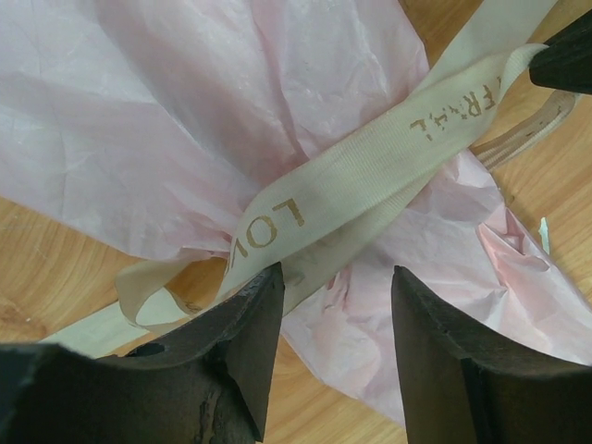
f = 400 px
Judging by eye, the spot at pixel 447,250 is 0.142 meters from the camera.
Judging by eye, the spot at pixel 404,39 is 0.128 meters from the camera.
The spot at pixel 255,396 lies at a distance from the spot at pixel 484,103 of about 0.120 meters.
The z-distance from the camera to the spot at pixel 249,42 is 0.127 meters.
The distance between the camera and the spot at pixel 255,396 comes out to 0.099 meters.
